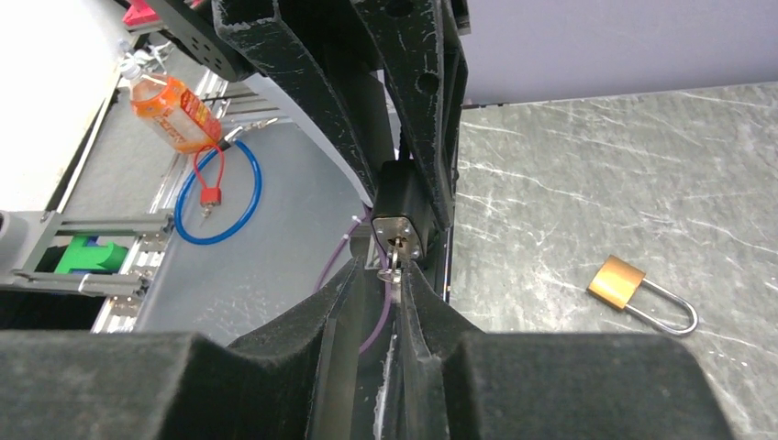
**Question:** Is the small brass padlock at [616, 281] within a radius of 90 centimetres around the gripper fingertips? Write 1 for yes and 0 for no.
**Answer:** 1

